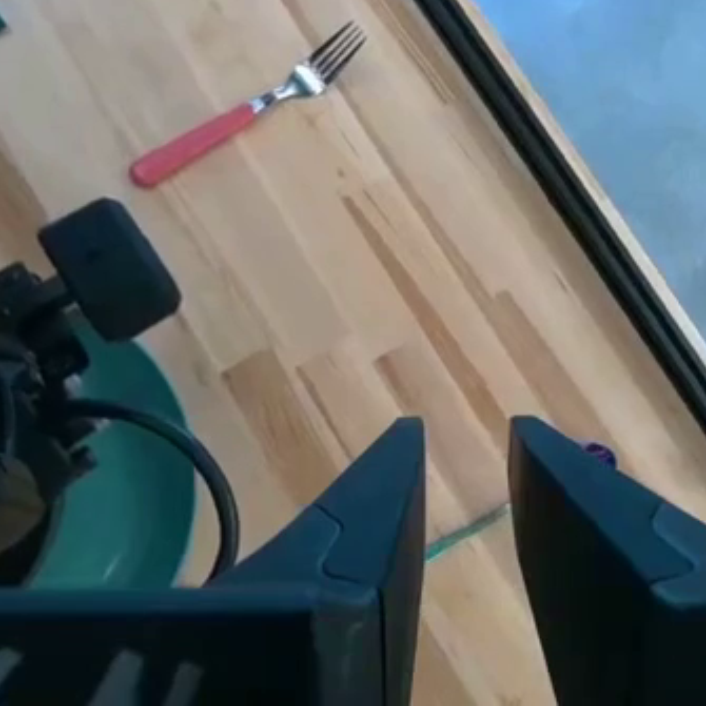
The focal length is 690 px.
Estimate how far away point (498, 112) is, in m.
0.545
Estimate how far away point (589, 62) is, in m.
1.713
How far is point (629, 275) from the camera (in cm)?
52.7
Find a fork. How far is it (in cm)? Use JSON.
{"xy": [249, 106], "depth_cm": 50.8}
